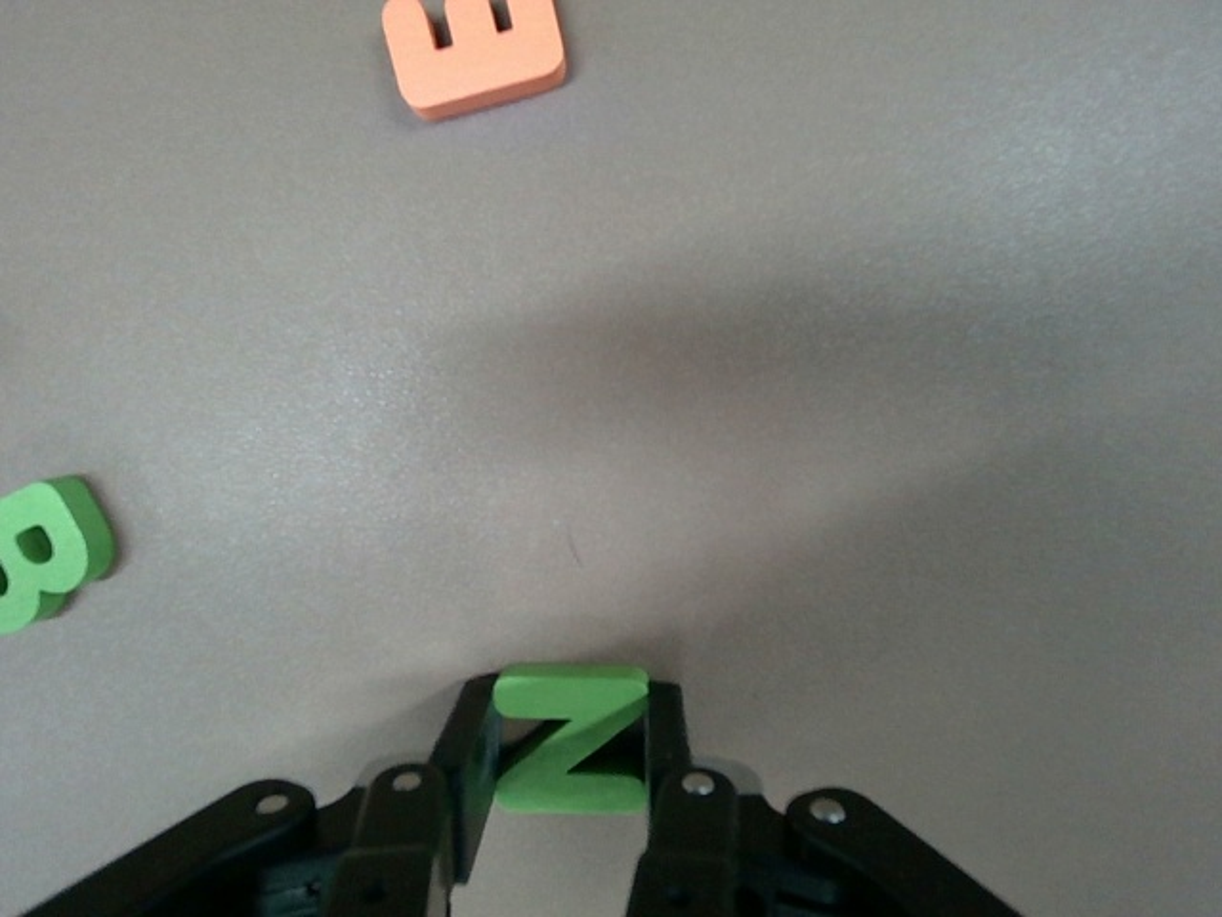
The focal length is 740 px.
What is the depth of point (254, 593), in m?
0.155
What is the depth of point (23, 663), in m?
0.157
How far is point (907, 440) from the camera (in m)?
0.150
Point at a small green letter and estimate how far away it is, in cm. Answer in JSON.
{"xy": [58, 539], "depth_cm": 14.7}
